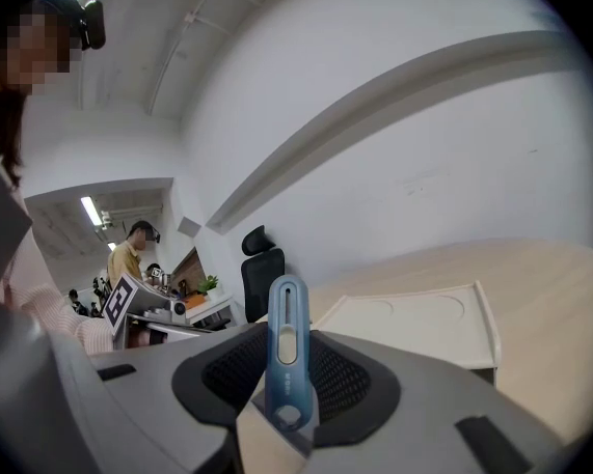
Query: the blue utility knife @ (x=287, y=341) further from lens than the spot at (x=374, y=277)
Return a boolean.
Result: false
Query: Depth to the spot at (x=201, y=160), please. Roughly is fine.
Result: about 125 cm
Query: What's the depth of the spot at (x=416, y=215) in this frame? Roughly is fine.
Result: about 59 cm
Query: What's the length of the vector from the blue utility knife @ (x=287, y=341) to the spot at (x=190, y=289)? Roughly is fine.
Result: about 380 cm
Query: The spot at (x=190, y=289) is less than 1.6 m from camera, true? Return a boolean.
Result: false
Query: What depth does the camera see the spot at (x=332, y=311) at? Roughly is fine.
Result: about 26 cm
